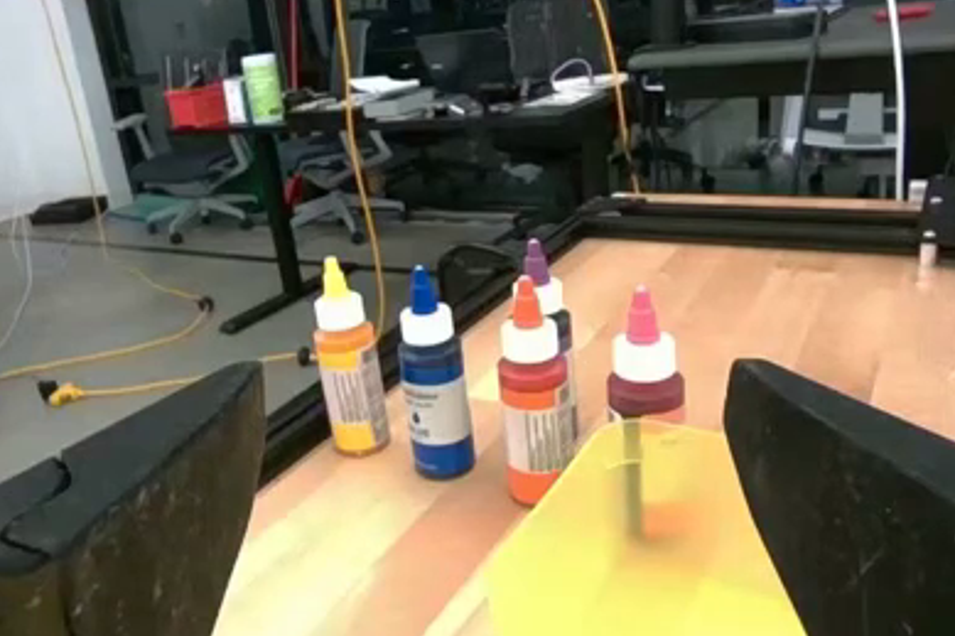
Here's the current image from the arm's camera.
How much distance separates the camera from the small bottle near <433, 349>? No need to be exact. 44 centimeters
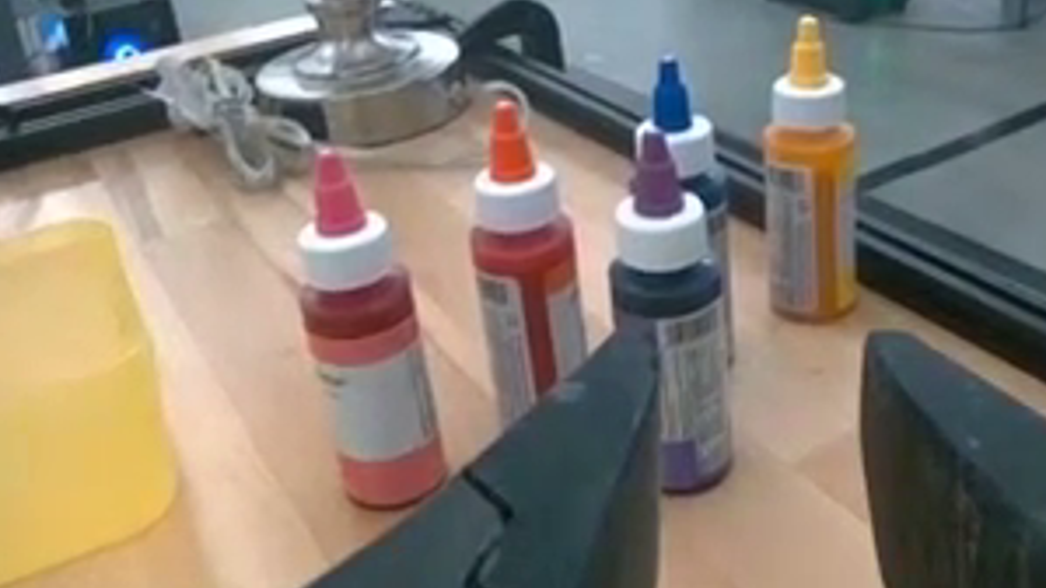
How much distance separates the camera from the orange-yellow bottle? No need to be exact. 43 centimeters
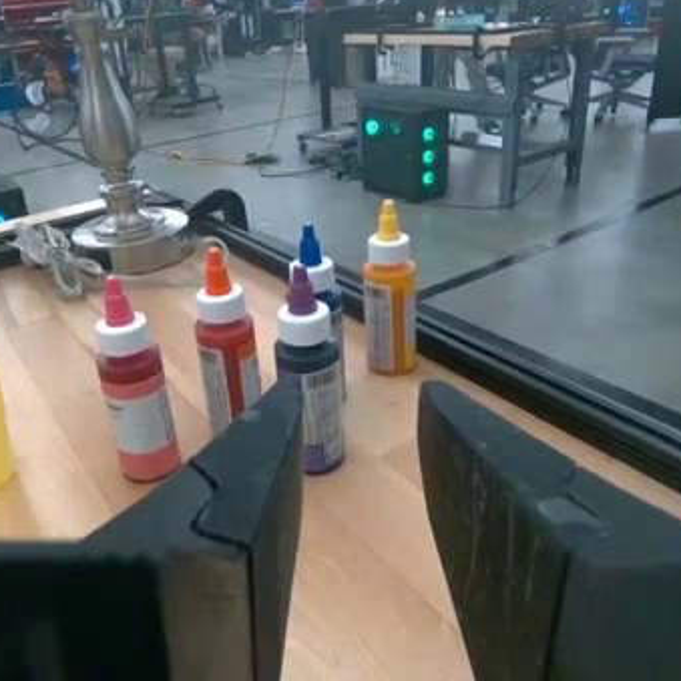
How much distance separates the camera from the blue bottle near <308, 246>? No need to be exact. 40 centimeters
